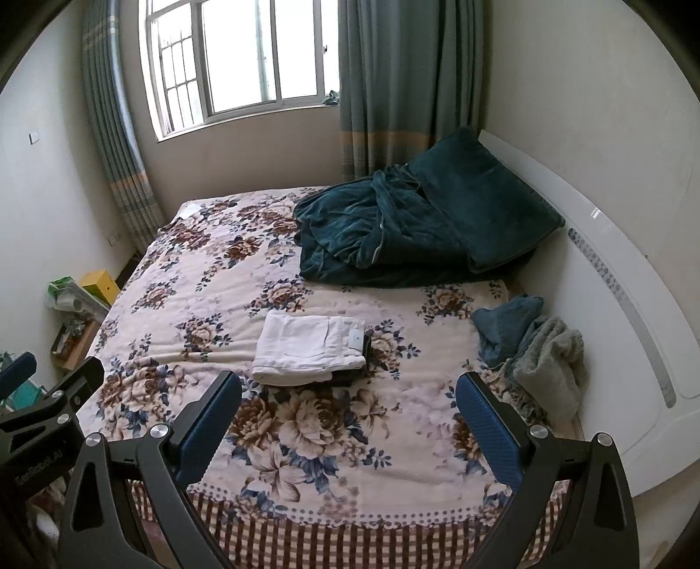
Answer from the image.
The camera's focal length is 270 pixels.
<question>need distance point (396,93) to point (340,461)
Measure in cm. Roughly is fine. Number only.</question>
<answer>161</answer>
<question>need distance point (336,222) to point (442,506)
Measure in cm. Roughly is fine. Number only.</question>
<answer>97</answer>
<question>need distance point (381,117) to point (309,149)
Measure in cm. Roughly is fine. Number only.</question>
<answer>48</answer>
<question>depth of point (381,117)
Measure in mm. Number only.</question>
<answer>1262</answer>
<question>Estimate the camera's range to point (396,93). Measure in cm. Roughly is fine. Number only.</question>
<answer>114</answer>
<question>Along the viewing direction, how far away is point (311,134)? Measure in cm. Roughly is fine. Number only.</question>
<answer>138</answer>
